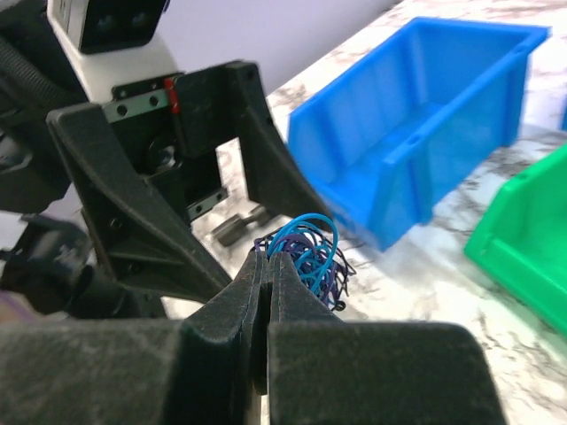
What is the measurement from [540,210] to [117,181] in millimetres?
322

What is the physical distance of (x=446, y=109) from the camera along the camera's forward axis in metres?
0.292

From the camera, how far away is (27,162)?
0.239 m

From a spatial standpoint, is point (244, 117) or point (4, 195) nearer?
point (244, 117)

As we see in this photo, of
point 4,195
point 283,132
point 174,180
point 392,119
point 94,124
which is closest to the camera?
point 94,124

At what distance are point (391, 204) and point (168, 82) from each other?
0.207 metres

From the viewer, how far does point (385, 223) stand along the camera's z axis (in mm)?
318

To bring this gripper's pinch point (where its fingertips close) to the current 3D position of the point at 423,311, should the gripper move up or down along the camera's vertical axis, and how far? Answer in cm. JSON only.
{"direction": "down", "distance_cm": 6.6}

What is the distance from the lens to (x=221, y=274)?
0.169 metres

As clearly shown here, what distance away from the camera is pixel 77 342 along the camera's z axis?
0.033 metres

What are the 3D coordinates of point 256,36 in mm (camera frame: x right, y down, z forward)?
(-56, -340, 661)

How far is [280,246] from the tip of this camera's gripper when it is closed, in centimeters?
1.9

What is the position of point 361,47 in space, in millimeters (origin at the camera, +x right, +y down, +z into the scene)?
(141, -313, 648)

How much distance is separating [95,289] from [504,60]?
1.584ft

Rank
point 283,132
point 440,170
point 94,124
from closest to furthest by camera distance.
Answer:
point 94,124, point 440,170, point 283,132

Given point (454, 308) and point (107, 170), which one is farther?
point (454, 308)

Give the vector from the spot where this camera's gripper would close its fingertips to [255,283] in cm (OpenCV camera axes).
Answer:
(-0.3, 0.1, -4.6)

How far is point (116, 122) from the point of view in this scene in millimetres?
181

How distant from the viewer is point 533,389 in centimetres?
24.3

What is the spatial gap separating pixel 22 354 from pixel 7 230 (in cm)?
39.8

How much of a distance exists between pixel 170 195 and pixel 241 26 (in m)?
0.544

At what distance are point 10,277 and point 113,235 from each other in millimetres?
241

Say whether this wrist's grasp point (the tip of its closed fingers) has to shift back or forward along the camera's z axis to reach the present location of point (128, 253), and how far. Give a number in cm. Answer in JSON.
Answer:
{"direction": "forward", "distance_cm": 3.3}

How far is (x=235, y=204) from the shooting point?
496 mm

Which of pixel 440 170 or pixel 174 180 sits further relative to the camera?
pixel 440 170

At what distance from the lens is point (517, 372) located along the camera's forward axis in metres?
0.253

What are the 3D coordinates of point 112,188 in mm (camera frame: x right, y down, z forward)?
(-79, -12, 157)
